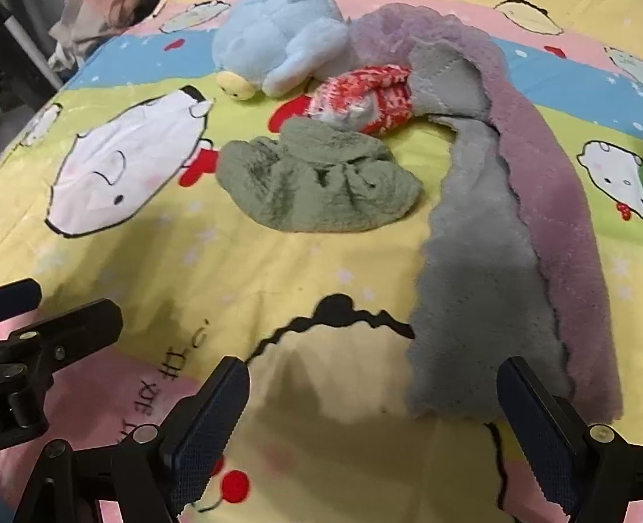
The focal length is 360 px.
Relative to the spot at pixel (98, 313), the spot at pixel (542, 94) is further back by 105 mm.
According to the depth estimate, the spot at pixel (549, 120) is 208 mm from the camera.
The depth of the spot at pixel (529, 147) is 150 mm.
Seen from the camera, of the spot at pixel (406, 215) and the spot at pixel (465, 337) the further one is the spot at pixel (406, 215).
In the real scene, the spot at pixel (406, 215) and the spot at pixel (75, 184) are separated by 251 mm, point to point.
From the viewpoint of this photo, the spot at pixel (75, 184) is 232 mm away.
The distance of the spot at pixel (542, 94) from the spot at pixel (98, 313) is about 325 mm.
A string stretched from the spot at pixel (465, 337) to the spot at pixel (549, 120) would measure 188 mm.
